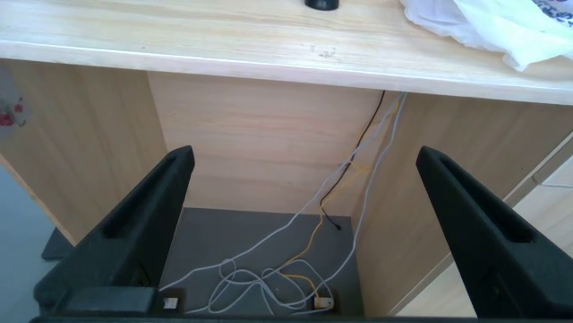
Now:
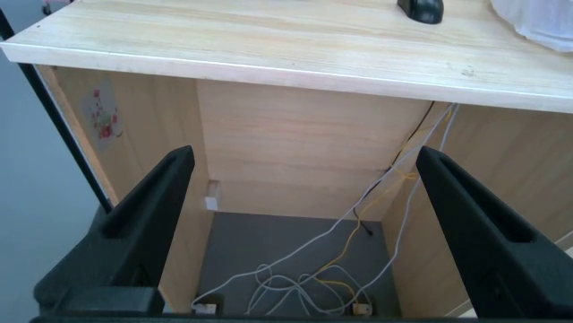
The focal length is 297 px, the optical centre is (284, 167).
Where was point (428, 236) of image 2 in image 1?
[383, 229]
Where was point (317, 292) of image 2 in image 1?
[280, 286]
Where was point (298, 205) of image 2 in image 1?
[264, 200]
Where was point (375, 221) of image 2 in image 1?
[343, 216]
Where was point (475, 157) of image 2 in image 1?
[419, 148]
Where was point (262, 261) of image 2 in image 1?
[227, 255]
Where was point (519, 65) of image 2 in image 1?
[387, 48]
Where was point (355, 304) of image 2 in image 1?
[317, 298]
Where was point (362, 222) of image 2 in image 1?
[328, 217]
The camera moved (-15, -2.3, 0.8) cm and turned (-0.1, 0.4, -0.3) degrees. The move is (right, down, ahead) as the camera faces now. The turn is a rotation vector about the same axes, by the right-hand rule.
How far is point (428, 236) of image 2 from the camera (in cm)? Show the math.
Match in image 1: (383, 229)
Lens distortion: small
Without the rotation = (383, 229) rotated by (0.1, -0.4, 0.3) degrees = (380, 229)
Shift in x = 380 - 428 = -48 px
Pixels from centre = 380 - 284 = 96 px
Depth = (focal length * move right - pixels from centre * move ahead) / shift = (297 * (-15) - 96 * 0.8) / (-48) = (-4455 - 76.8) / (-48) = -4531.8 / (-48) = 94.4 cm
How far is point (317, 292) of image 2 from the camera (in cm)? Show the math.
Match in image 1: (280, 286)
Lens distortion: small
Without the rotation = (280, 286) rotated by (0.1, -0.4, 0.3) degrees = (277, 285)
Shift in x = 277 - 317 = -40 px
Pixels from centre = 277 - 284 = -7 px
Depth = (focal length * move right - pixels from centre * move ahead) / shift = (297 * (-15) - (-7) * 0.8) / (-40) = (-4455 - (-5.6)) / (-40) = -4449.4 / (-40) = 111.2 cm
